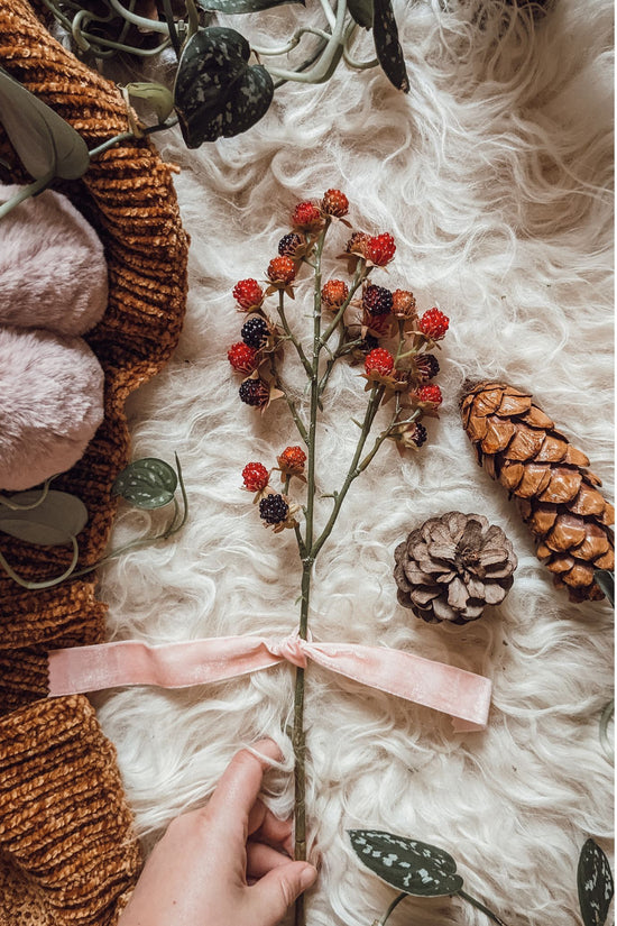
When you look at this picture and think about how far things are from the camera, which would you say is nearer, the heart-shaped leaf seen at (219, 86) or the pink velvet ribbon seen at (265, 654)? The heart-shaped leaf.
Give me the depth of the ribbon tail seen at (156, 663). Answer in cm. 51.3 cm.
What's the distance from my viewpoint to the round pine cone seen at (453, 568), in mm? 473 mm.
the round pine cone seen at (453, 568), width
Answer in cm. 5.6 cm.
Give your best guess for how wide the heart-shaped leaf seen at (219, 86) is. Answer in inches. 1.6 in.
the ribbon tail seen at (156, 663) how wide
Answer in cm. 1.9 cm.
